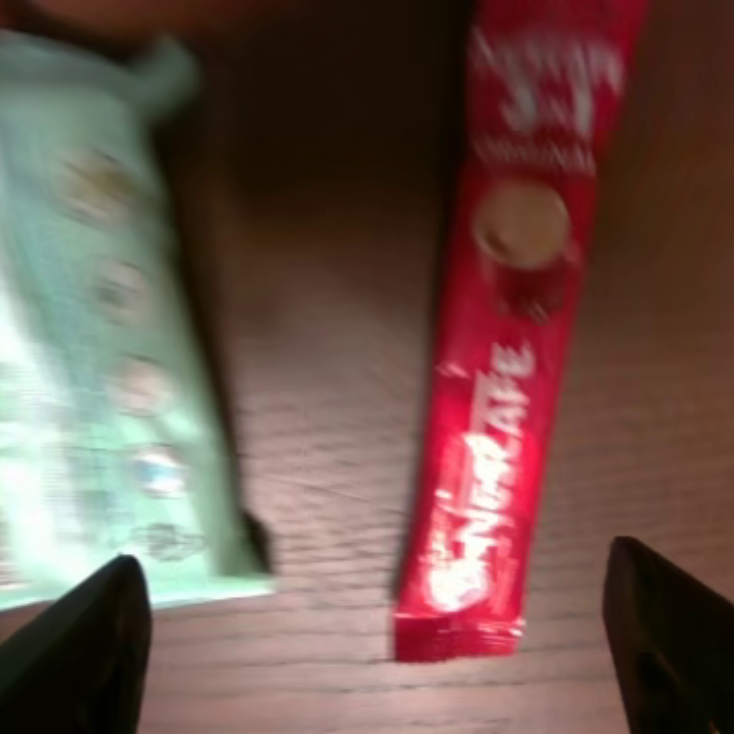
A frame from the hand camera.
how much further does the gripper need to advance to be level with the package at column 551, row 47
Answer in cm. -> about 6.9 cm
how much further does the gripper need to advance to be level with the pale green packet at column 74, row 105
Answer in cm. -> about 4.9 cm
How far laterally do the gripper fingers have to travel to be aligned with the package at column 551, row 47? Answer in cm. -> right by 3.6 cm
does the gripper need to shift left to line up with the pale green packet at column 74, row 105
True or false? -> true
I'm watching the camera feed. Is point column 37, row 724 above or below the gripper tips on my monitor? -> below
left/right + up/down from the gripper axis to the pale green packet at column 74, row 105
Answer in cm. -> left by 4.9 cm, up by 6.5 cm
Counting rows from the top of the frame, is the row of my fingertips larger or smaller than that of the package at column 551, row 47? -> larger
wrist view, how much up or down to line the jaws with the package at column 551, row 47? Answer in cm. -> up by 7.4 cm
